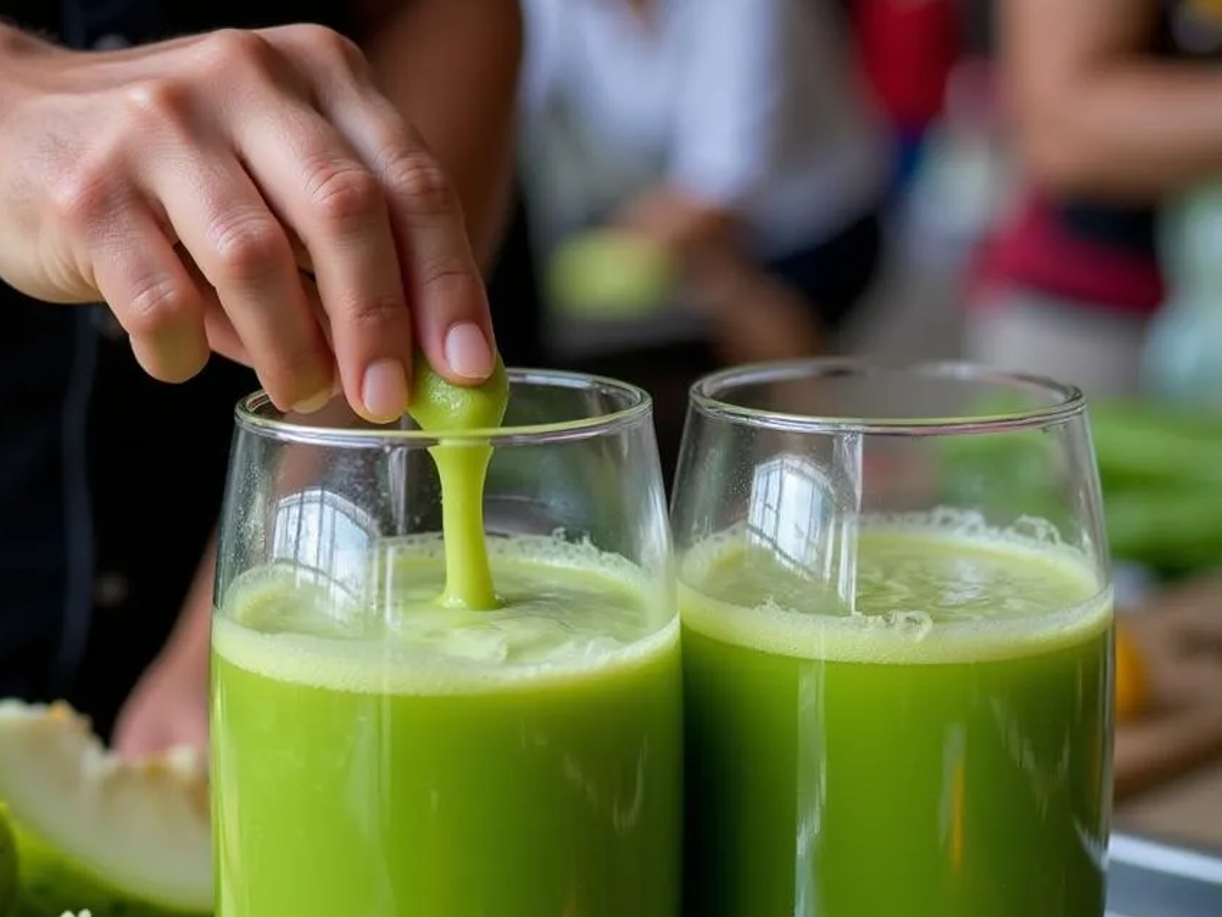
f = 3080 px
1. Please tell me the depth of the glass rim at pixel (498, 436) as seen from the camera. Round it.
45cm.
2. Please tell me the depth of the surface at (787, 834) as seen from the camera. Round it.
48cm.
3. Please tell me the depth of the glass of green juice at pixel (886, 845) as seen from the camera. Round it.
47cm.
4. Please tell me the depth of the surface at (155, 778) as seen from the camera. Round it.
59cm.
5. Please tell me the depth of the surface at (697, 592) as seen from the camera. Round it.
49cm.
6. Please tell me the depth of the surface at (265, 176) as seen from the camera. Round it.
46cm.
